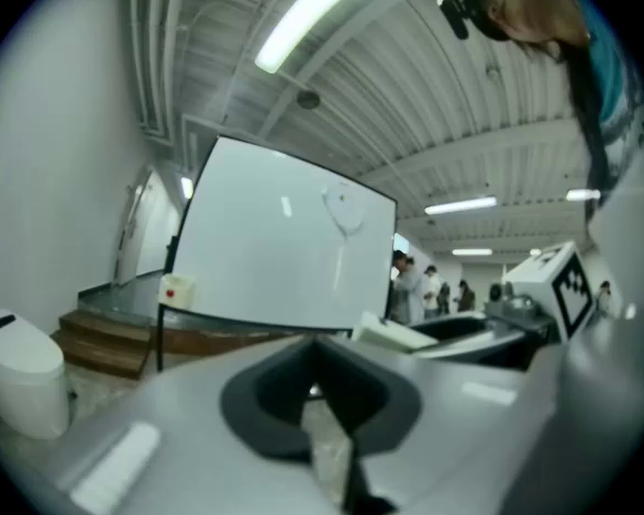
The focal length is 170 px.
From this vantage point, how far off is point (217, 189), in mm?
669 millimeters
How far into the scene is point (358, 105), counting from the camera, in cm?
140.2 centimeters
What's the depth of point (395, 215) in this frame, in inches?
43.6 inches
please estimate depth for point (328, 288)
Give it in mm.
866 millimeters
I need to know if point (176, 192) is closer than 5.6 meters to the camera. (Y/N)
Y
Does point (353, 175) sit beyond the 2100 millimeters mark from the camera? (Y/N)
Y
